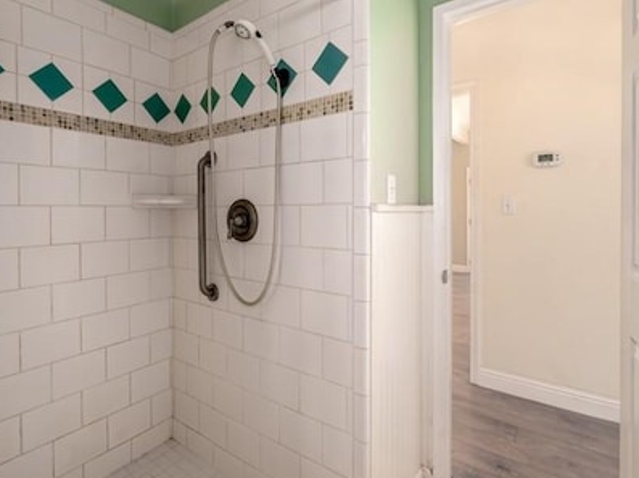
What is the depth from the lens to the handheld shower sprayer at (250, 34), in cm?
133.1
